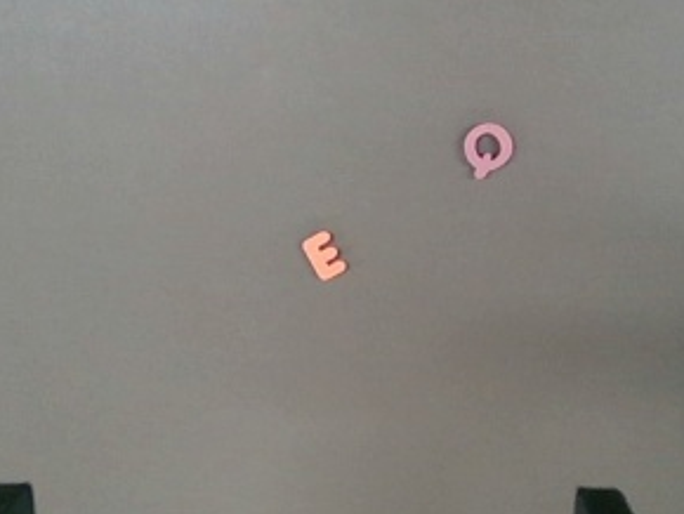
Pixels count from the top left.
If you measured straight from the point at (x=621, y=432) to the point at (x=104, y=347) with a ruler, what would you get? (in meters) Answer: 0.379 m
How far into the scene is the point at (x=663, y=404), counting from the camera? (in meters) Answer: 0.658 m
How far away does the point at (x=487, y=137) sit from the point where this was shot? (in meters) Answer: 0.624 m
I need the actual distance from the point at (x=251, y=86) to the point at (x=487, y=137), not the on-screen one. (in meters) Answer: 0.167 m
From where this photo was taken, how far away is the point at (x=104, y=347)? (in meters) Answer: 0.674 m
